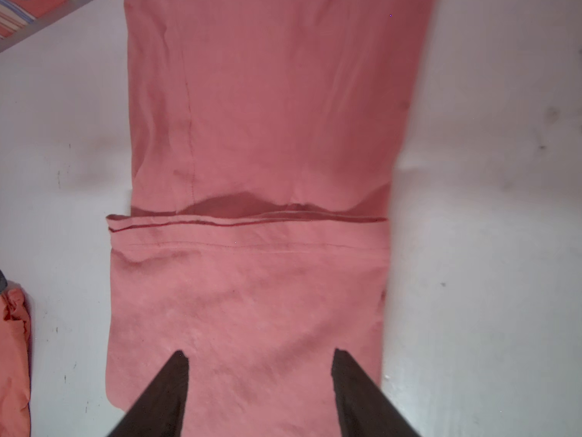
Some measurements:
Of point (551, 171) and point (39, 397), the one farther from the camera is point (39, 397).
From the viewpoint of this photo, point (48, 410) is 343 mm away.
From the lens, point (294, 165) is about 197 mm away.
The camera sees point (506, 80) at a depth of 155 mm.
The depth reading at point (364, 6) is 177 mm.
